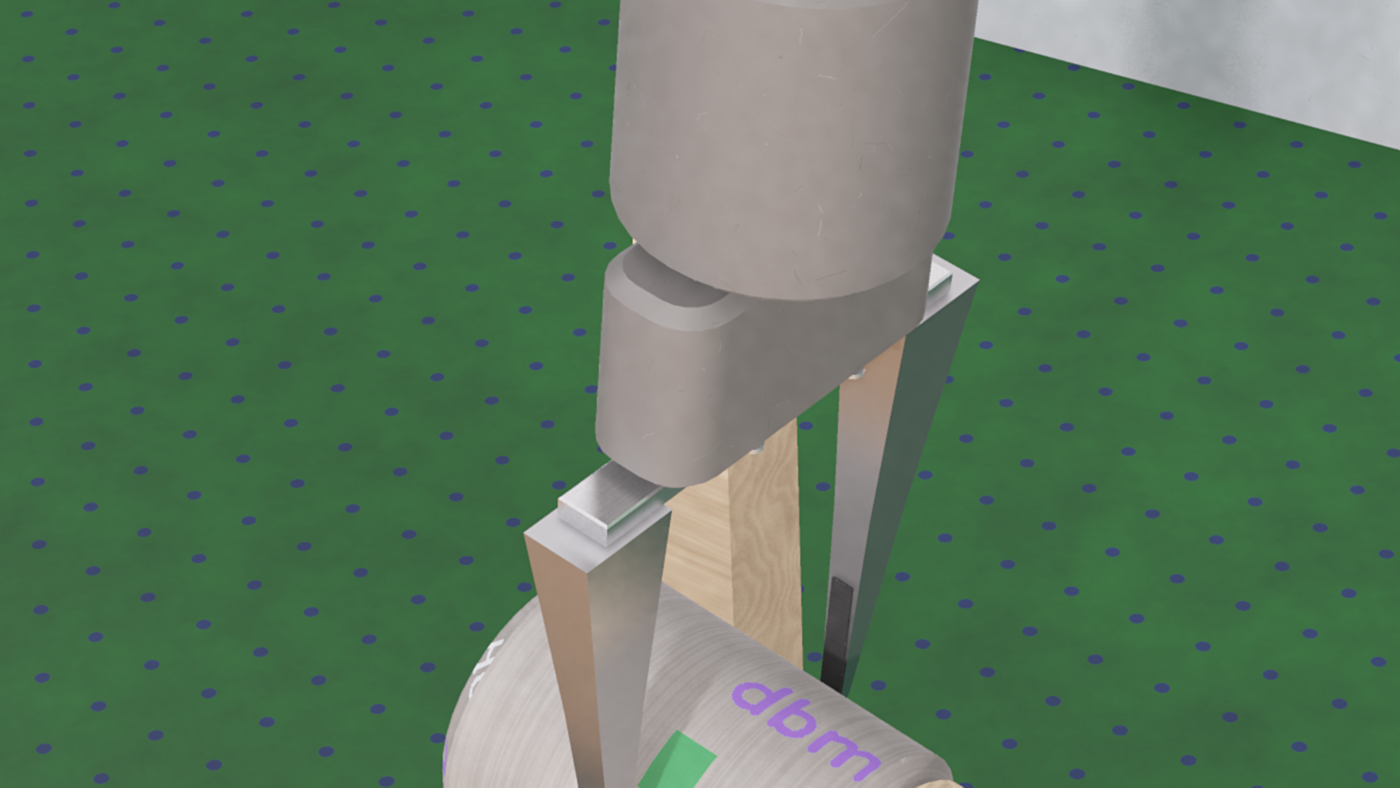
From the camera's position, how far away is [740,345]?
837 millimetres

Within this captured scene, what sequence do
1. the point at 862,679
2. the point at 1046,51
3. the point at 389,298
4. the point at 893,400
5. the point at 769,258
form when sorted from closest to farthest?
1. the point at 769,258
2. the point at 893,400
3. the point at 862,679
4. the point at 389,298
5. the point at 1046,51

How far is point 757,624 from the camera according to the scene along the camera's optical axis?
1923mm

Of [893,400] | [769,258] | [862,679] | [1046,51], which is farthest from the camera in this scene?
[1046,51]

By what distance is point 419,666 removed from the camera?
2.64 meters

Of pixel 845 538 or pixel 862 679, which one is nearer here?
pixel 845 538

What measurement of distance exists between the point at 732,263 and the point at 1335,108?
2330 mm

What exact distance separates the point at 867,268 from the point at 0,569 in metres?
1.98

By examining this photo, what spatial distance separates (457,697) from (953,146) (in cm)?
181.1

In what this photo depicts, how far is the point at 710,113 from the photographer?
800 mm

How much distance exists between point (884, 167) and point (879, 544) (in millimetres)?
171

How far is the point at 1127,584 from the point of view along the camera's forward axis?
105.47 inches

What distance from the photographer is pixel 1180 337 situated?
290.0cm

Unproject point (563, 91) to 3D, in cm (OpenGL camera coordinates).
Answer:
(-10.6, 23.5, -319.2)

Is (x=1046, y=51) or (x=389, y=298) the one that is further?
(x=1046, y=51)

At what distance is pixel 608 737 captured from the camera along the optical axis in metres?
0.90

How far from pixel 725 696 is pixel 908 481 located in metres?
0.07

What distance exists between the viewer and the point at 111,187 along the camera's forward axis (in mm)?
3103

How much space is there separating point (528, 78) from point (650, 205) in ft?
7.86

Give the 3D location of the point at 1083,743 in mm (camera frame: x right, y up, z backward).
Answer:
(238, -217, -2554)

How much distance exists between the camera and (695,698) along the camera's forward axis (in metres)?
0.95

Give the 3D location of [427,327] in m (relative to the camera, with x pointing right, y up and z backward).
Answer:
(-0.195, 0.048, -2.941)

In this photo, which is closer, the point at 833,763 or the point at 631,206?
the point at 631,206
